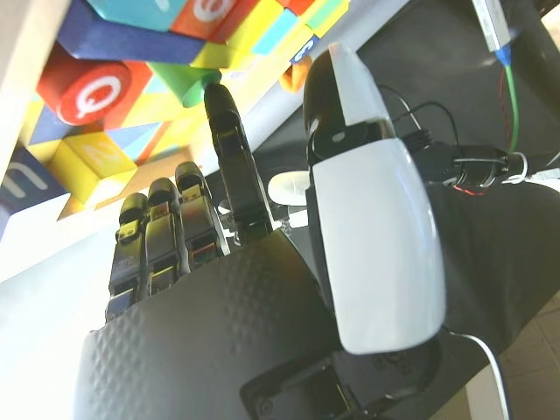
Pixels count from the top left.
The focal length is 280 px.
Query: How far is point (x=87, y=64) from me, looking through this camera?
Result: about 81 millimetres
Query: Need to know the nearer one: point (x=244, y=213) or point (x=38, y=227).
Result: point (x=244, y=213)
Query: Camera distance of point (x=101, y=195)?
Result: about 146 millimetres
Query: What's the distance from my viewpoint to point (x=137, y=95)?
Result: about 144 millimetres
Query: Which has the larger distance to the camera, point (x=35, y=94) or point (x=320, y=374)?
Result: point (x=35, y=94)
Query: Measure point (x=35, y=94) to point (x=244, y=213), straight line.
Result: about 96 millimetres
